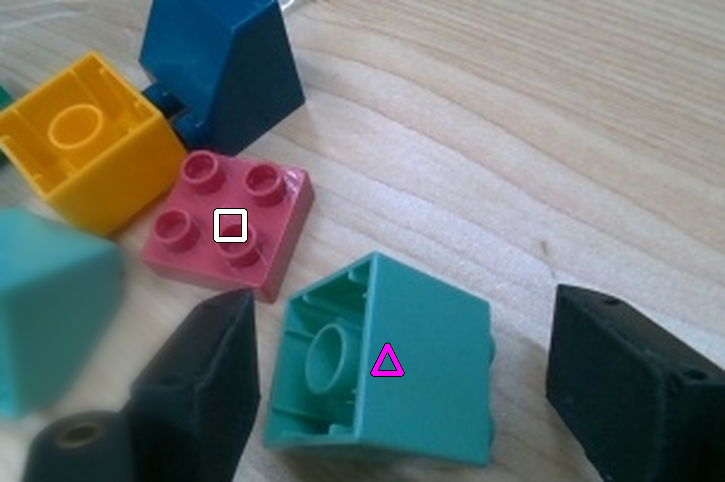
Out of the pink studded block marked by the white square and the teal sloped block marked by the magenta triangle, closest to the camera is the teal sloped block.
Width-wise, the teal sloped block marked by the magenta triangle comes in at 37 mm.
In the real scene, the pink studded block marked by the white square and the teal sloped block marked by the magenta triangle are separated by 52 mm, point to point.
